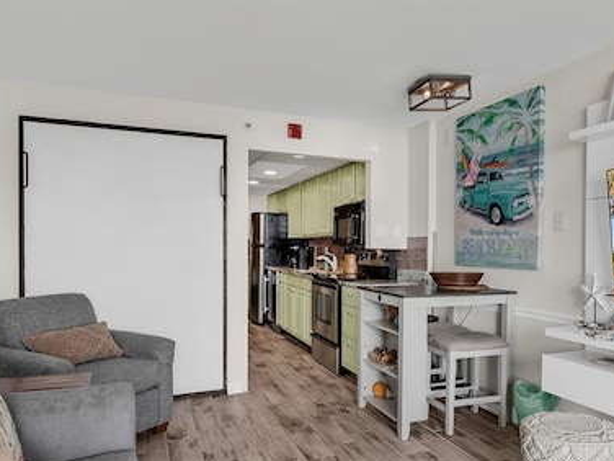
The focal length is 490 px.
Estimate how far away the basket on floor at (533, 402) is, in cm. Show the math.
Opposite edges: (512, 402), (559, 402)
Real size ≈ 29.3 cm
Size in the image = 559 − 512 = 47 px
Distance = focal length × real size ÷ size in the image = 490 × 29.3 ÷ 47 = 305.5 cm
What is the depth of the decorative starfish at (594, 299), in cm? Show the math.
Opposite edges: (595, 273), (598, 324)
Real size ≈ 28.2 cm
Size in the image = √((598 − 595)² + (324 − 273)²) = 51 px
Distance = focal length × real size ÷ size in the image = 490 × 28.2 ÷ 51 = 270.9 cm
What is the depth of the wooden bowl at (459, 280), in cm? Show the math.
Opposite edges: (430, 276), (483, 276)
Real size ≈ 37.8 cm
Size in the image = 483 − 430 = 53 px
Distance = focal length × real size ÷ size in the image = 490 × 37.8 ÷ 53 = 349.5 cm
